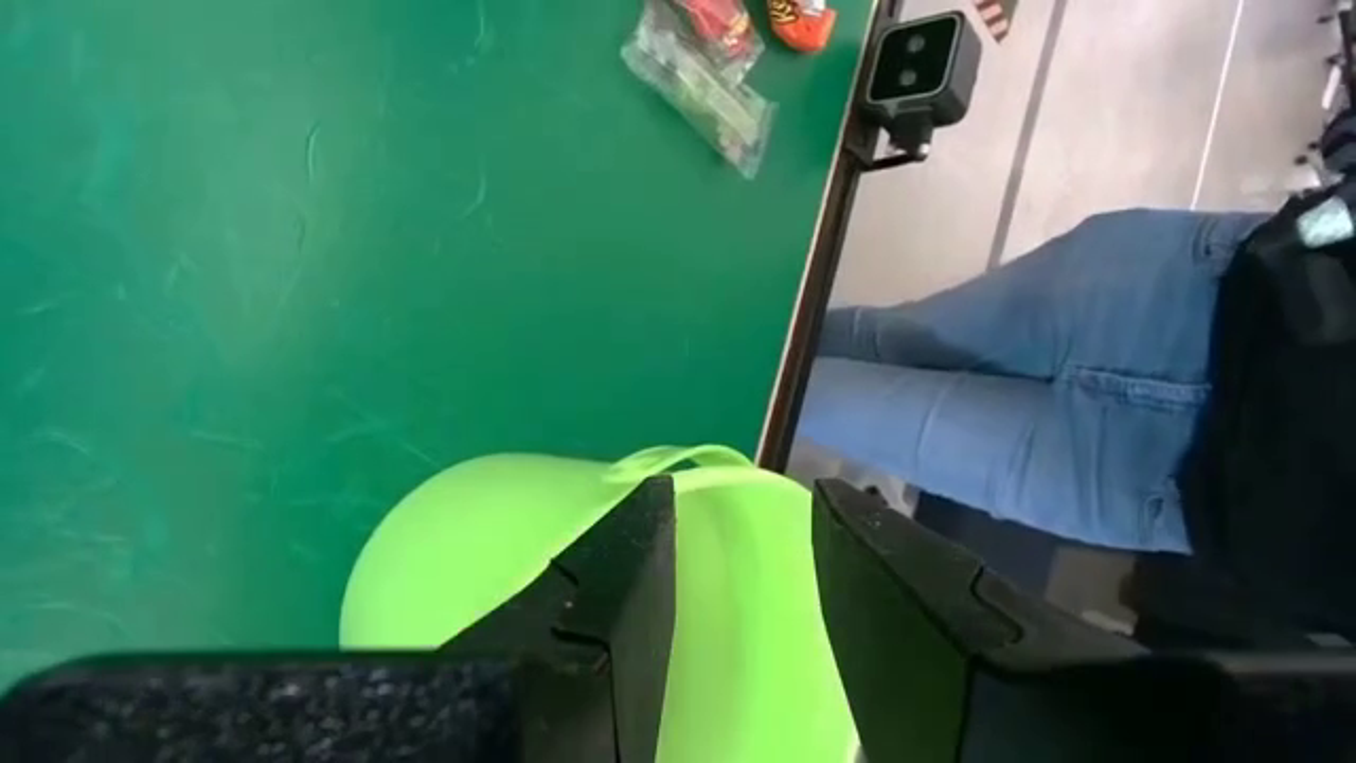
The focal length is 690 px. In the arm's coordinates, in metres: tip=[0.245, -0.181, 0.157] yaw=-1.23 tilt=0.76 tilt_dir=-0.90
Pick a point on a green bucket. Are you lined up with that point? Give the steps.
Green bucket: pixel (469, 539)
Spot straight below the gripper: (398, 403)
Offset right in the image ≈ -0.005 m (measured parallel to the ground, though from here the point appears right of the landing spot)
Offset up in the image ≈ -0.029 m
Image right, in the arm's axes = (cos(yaw), sin(yaw)) = (cos(-1.23), sin(-1.23)) = (0.334, -0.942)
Image up, in the arm's axes = (-sin(yaw), cos(yaw)) = (0.942, 0.334)
Move = offset right × image right + offset up × image up = -0.005 × (0.334, -0.942) + (-0.029) × (0.942, 0.334) = (-0.029, -0.005) m
New position = tip + move = (0.245, -0.181) + (-0.029, -0.005) = (0.216, -0.186) m
Length of the move = √((-0.029)² + (-0.005)²) = 0.029 m
Lined up (within 0.02 m)? 0.029 ≥ 0.02, so no
